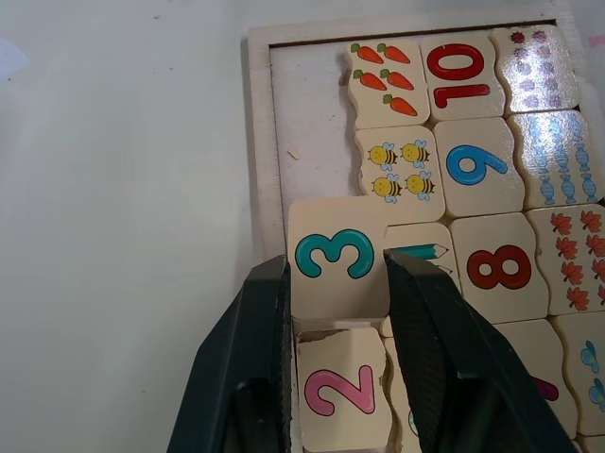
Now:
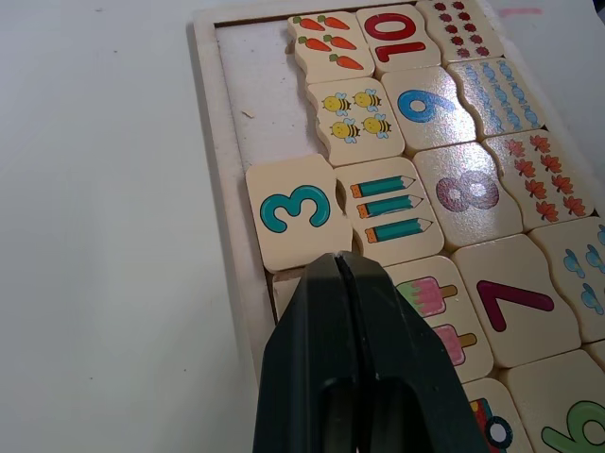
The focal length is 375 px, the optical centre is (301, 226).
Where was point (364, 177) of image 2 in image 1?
[397, 242]
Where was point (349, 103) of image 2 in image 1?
[395, 156]
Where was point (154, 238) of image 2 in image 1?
[198, 276]
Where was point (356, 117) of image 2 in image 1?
[401, 173]
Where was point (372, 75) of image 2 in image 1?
[425, 124]
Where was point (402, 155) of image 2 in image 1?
[440, 221]
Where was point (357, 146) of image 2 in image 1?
[396, 207]
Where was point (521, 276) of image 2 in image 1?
[532, 363]
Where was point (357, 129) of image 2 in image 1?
[399, 187]
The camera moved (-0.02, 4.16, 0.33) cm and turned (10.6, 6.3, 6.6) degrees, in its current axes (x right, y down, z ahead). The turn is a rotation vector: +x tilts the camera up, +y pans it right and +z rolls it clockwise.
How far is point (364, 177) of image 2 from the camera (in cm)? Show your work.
Match in image 1: (397, 242)
Lens distortion: small
Without the rotation = (397, 242) rotated by (-10.6, -6.3, -6.6) degrees = (361, 303)
Shift in y = 303 - 177 = 126 px
Pixels from centre = 303 - 226 = 77 px
Depth = (focal length * move down - pixels from centre * move ahead) / shift = (375 * 4.16 - 77 * 0.33) / 126 = (1560 - 25.41) / 126 = 1534.59 / 126 = 12.2 cm
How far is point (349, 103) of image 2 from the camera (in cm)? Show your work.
Match in image 1: (395, 156)
Lens distortion: small
Without the rotation = (395, 156) rotated by (-10.6, -6.3, -6.6) degrees = (346, 219)
Shift in y = 219 - 103 = 116 px
Pixels from centre = 219 - 226 = -7 px
Depth = (focal length * move down - pixels from centre * move ahead) / shift = (375 * 4.16 - (-7) * 0.33) / 116 = (1560 - (-2.31)) / 116 = 1562.31 / 116 = 13.5 cm
